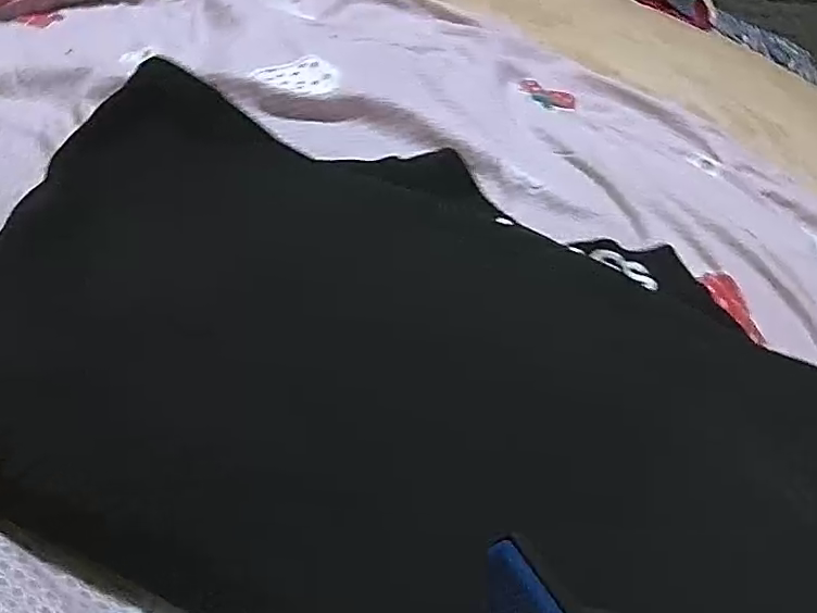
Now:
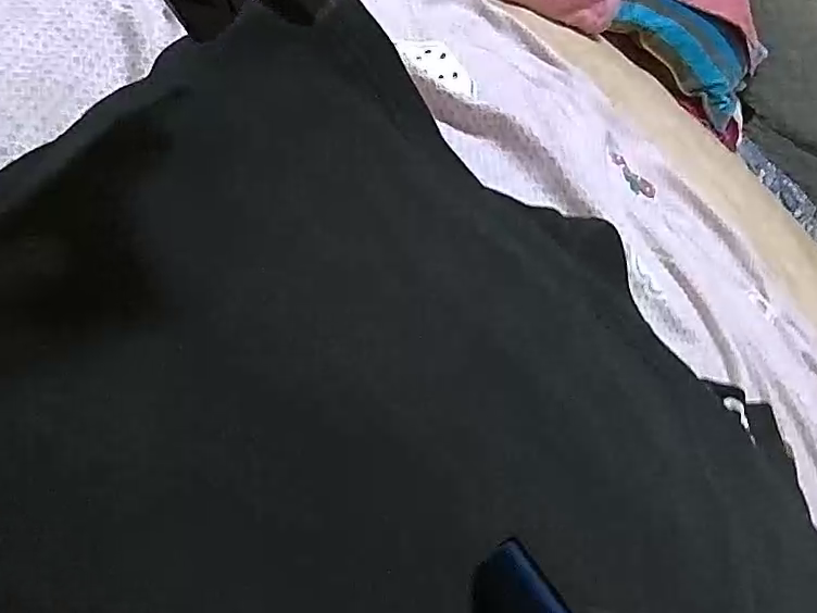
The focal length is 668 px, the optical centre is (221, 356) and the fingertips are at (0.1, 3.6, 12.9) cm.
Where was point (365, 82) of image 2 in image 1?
[204, 126]
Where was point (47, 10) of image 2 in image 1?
out of view
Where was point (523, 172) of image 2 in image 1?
[389, 134]
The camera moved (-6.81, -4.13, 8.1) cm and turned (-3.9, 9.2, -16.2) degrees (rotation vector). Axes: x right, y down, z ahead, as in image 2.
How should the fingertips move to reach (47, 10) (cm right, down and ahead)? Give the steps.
Match in image 1: out of view, so can't triangulate
Depth by eye ~ 21.8 cm
Right of the camera ~ -6.5 cm
Down from the camera ~ -12.9 cm
From the fingertips = (right, down, depth) - fingertips = (-6.5, -12.9, 21.8) - (0.1, 3.6, 12.9) = (-6.6, -16.5, 8.9) cm
Between the fingers? no
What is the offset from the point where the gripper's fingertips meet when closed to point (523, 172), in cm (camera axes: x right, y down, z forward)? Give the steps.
Match in image 1: (389, 134)
Lens distortion: too large to triangulate
Depth by eye ~ 27.7 cm
Right of the camera ~ 13.9 cm
Down from the camera ~ -8.5 cm
From the fingertips = (right, down, depth) - fingertips = (13.9, -8.5, 27.7) - (0.1, 3.6, 12.9) = (13.8, -12.1, 14.8) cm
Between the fingers? no
